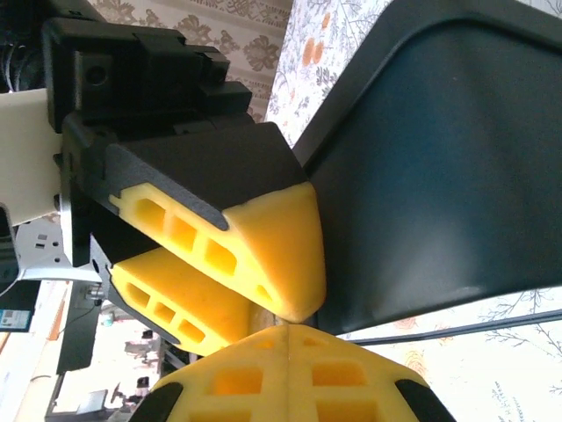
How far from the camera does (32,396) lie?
3516 mm

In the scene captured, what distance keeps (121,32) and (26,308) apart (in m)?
1.057

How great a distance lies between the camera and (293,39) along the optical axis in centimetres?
56.3

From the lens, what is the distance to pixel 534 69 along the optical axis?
0.256 ft

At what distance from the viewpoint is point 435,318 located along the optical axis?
0.748ft

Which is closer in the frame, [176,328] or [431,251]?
[431,251]

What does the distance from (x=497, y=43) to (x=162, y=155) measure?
0.086 m

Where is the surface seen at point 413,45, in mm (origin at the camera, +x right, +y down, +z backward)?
(31, -40, -81)

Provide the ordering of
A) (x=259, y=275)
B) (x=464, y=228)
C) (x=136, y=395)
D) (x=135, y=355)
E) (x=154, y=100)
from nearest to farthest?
1. (x=464, y=228)
2. (x=259, y=275)
3. (x=154, y=100)
4. (x=136, y=395)
5. (x=135, y=355)

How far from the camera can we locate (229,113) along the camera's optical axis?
13.2 centimetres

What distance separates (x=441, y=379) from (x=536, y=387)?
61 millimetres

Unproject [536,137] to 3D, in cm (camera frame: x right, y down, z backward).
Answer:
(5.2, -1.5, -7.0)

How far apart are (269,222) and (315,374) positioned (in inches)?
1.54

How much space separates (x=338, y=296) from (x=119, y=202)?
0.070m

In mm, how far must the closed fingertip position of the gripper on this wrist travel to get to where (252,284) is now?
18

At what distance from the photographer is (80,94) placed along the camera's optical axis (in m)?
0.100

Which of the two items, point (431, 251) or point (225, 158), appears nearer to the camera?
point (431, 251)

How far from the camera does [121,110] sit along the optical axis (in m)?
0.107

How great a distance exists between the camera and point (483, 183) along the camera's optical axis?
6.4 centimetres

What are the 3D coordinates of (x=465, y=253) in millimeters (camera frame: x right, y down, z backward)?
(35, 8, -65)

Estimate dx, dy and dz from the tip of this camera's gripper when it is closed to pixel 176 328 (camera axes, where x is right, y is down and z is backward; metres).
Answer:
(-0.040, 0.007, -0.031)

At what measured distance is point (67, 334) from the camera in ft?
3.220

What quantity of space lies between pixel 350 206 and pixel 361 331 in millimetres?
239

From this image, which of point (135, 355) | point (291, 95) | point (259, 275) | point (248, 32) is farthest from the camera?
point (135, 355)

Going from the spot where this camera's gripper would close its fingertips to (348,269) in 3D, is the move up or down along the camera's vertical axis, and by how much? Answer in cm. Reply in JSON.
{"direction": "up", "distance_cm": 1.9}

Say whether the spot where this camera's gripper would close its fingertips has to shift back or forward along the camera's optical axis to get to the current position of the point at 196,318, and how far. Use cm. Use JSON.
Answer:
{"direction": "forward", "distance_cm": 2.3}
